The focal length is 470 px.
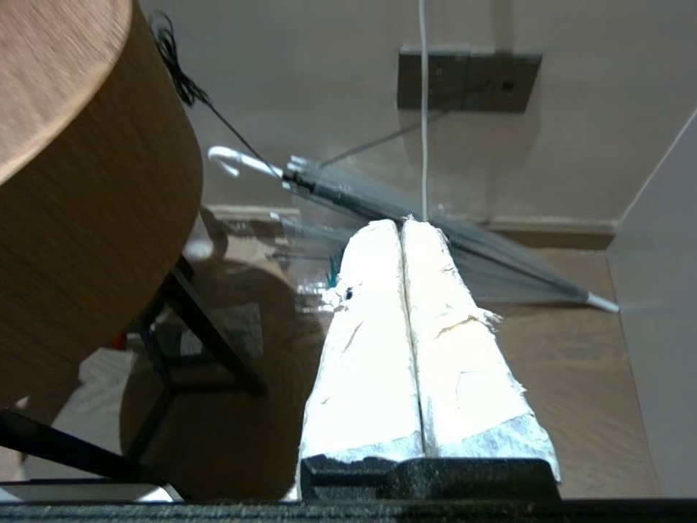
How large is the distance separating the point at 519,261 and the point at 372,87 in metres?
0.373

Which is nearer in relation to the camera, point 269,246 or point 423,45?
point 423,45

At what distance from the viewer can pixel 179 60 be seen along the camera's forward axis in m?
0.616

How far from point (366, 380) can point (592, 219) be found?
0.861 metres

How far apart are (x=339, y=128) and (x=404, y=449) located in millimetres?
665

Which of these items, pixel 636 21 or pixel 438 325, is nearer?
pixel 438 325

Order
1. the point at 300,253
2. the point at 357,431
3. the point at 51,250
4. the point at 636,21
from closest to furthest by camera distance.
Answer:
the point at 357,431
the point at 51,250
the point at 636,21
the point at 300,253

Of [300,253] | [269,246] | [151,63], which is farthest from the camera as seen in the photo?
[269,246]

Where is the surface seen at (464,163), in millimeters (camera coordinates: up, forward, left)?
(154, 730, -182)

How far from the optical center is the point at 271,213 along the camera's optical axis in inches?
35.23

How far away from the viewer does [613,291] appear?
82.7cm

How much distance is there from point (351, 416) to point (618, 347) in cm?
84.9

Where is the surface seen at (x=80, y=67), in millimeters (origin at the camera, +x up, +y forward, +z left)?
(121, 293, 168)

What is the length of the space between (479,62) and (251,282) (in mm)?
541

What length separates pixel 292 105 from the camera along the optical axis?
665mm

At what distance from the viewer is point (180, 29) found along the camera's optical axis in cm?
57.8

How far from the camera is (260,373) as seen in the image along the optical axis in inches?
30.86

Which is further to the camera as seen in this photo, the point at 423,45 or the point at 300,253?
the point at 300,253

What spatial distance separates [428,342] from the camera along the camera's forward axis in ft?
0.275

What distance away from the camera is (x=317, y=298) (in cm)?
81.6

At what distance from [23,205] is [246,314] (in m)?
0.605

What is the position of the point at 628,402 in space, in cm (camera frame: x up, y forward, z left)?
(-22.6, 73.3, -45.0)

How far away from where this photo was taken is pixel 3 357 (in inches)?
11.60
